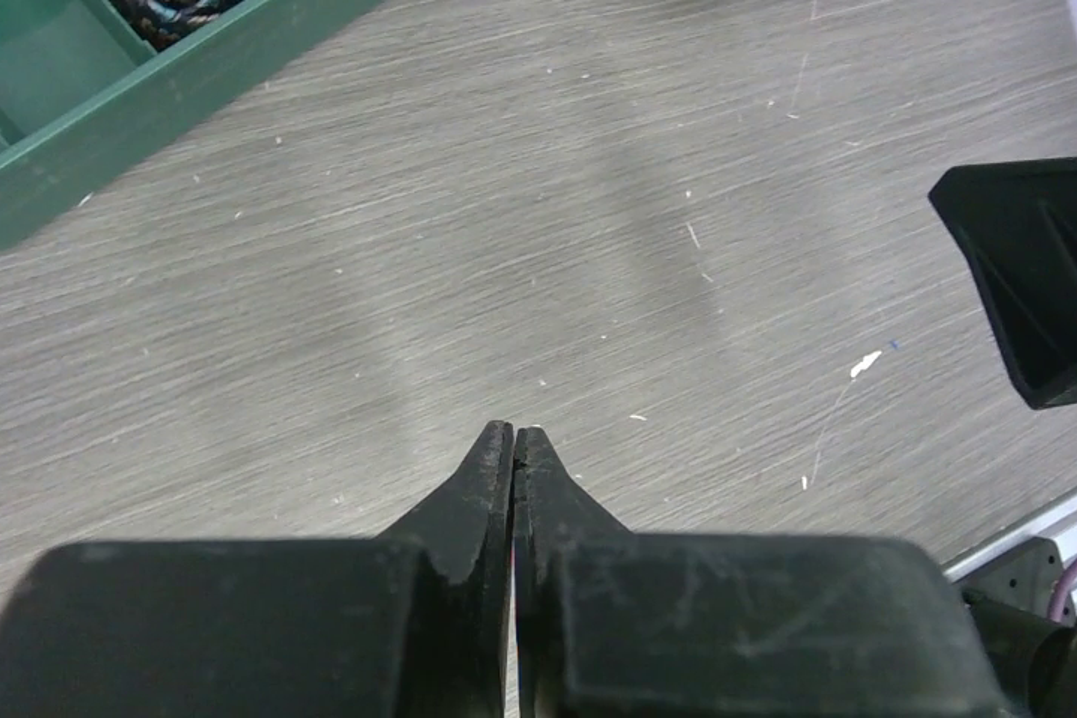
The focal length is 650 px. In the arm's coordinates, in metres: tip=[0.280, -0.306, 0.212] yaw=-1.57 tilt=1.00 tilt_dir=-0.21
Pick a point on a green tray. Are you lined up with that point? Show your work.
Green tray: at (35, 97)
Spot straight below the gripper: (400, 430)
Offset right in the picture ≈ -0.165 m
Offset up in the picture ≈ 0.146 m
Picture right, in the arm's axes = (cos(yaw), sin(yaw)) = (cos(-1.57), sin(-1.57)) = (0.001, -1.000)
Picture up, in the arm's axes = (-sin(yaw), cos(yaw)) = (1.000, 0.001)
Move = offset right × picture right + offset up × picture up = -0.165 × (0.001, -1.000) + 0.146 × (1.000, 0.001) = (0.146, 0.165) m
Target = tip + move = (0.280, -0.306) + (0.146, 0.165) = (0.426, -0.141) m
Distance to move = √(0.146² + 0.165²) = 0.220 m
Lined up (within 0.02 m)? 0.220 ≥ 0.02, so no
